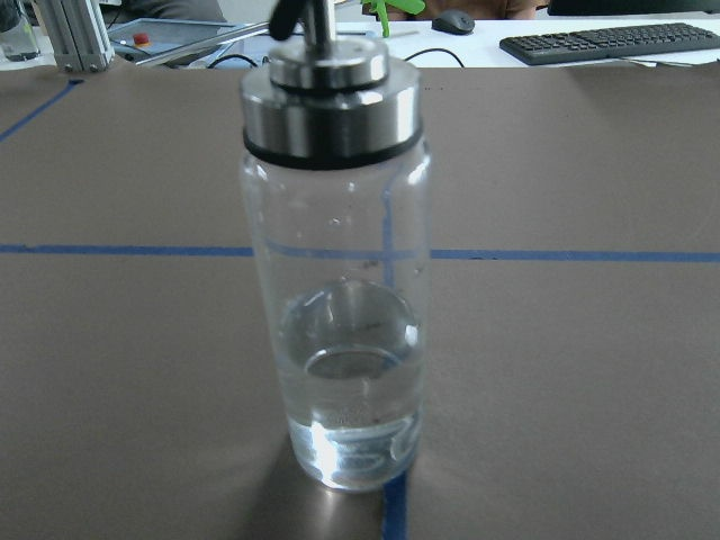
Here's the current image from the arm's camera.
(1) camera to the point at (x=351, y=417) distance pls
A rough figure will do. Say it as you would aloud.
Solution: one hundred eighty-eight millimetres
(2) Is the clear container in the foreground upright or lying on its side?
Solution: Upright
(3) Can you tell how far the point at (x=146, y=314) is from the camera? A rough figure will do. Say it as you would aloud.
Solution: three hundred twelve millimetres
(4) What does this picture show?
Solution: A clear bottle with a metal top and some clear liquid inside stands on a brown surface marked with blue lines, with a keyboard and mouse on a white table behind it.
